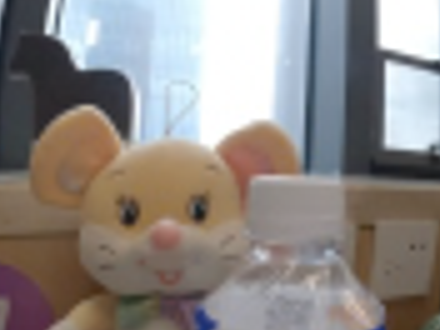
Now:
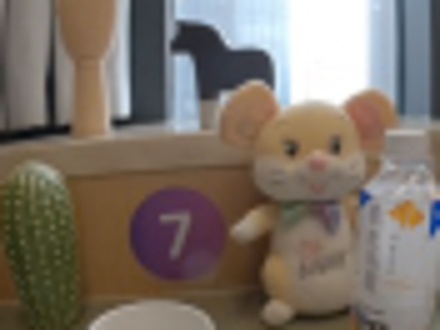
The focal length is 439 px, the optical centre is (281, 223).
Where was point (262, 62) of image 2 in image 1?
[121, 90]
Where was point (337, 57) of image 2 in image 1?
[237, 105]
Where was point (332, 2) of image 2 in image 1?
[236, 42]
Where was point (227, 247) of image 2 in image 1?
out of view
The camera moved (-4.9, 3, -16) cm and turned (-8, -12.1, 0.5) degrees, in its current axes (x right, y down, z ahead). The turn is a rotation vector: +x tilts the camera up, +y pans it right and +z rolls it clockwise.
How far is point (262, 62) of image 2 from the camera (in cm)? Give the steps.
In image 1: (121, 90)
Lens distortion: too large to triangulate
Depth ≈ 54.3 cm
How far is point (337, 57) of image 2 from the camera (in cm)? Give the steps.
In image 1: (237, 105)
Lens distortion: too large to triangulate
Depth ≈ 115.0 cm
